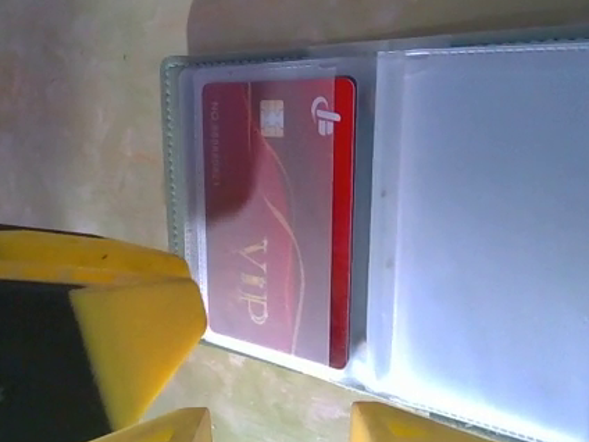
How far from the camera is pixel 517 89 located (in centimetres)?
12.4

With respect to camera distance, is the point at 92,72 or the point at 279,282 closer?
the point at 279,282

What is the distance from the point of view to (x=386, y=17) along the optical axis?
14.7 cm

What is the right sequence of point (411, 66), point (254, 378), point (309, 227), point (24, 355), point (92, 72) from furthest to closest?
point (92, 72) → point (254, 378) → point (309, 227) → point (411, 66) → point (24, 355)

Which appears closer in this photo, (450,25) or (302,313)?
(450,25)

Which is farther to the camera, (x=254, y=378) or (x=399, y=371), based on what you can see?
(x=254, y=378)

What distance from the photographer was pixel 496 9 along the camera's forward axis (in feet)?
0.430

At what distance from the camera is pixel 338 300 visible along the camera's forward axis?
160mm

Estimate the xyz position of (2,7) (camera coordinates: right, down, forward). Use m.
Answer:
(-0.140, -0.102, 0.251)

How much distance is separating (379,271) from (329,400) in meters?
0.055

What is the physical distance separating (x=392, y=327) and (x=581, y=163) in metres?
0.063

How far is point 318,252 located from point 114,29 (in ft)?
0.408

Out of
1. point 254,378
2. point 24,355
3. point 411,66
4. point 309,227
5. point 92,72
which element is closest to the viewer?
point 24,355

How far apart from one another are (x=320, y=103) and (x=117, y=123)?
103mm

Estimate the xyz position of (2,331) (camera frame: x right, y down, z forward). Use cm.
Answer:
(-5.9, 2.2, 10.6)

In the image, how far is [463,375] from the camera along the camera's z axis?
143mm

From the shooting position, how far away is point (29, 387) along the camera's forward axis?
10.9 centimetres

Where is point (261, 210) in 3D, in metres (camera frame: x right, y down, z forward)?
(-0.010, -0.003, 0.169)

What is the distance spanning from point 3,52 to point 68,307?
0.664 ft

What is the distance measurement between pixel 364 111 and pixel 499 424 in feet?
0.289

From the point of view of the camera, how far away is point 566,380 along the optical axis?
0.129m

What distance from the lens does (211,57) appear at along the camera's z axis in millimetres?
182

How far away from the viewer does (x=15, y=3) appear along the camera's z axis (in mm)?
243
